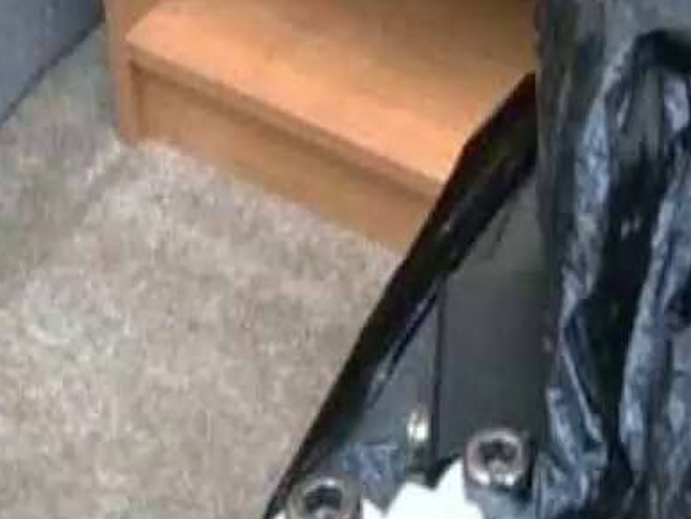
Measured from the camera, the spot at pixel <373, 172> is 574 millimetres away.
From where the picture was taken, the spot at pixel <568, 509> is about 92 millimetres away.
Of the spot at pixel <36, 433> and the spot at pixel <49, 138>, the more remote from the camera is the spot at pixel <49, 138>.
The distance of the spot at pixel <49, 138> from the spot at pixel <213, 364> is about 200 millimetres.
